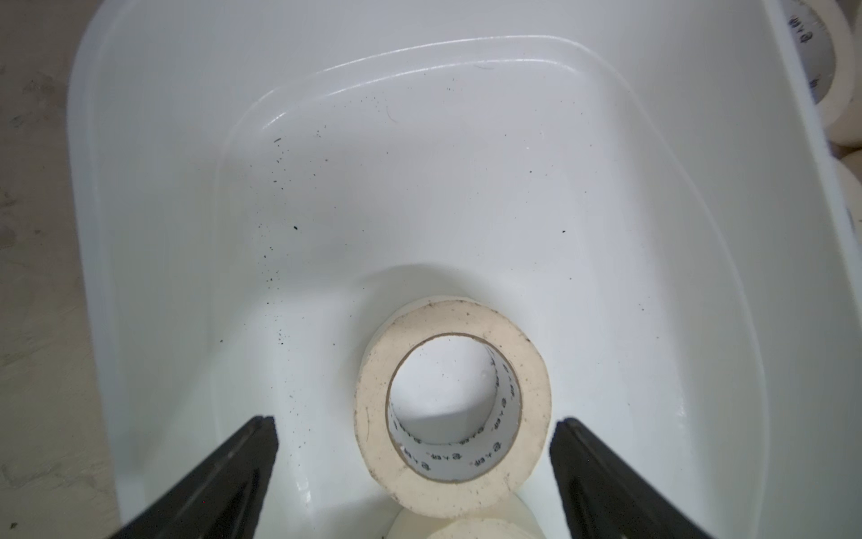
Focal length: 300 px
The pinched cream masking-tape roll near column 444, row 479 is to the right of the end effector, true?
yes
How far forward, along the gripper's axis, is the pinched cream masking-tape roll near column 444, row 479 from the tips of the jaws?
1.6in
Identify whether the end effector should move up or down in the wrist image to point at the pinched cream masking-tape roll near column 444, row 479.
down
